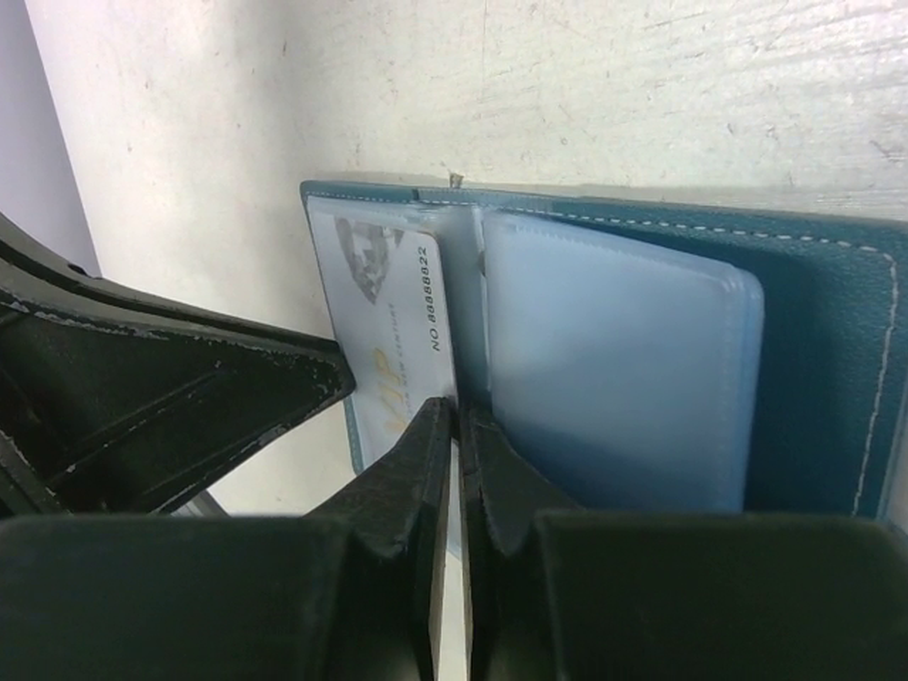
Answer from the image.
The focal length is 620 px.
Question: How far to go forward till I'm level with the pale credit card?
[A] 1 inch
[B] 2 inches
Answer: [A]

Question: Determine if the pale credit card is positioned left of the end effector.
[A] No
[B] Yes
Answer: [B]

